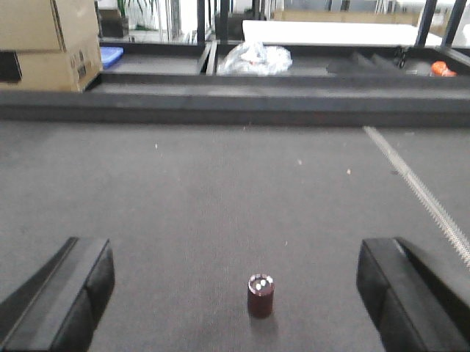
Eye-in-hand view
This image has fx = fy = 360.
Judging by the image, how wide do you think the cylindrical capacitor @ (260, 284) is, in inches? 1.1 in.
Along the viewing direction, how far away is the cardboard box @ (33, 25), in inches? 30.6 in.
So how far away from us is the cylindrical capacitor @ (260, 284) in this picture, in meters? 0.419 m.
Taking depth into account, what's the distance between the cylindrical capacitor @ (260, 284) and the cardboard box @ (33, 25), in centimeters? 72.8 cm.
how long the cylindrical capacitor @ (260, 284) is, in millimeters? 48 mm.
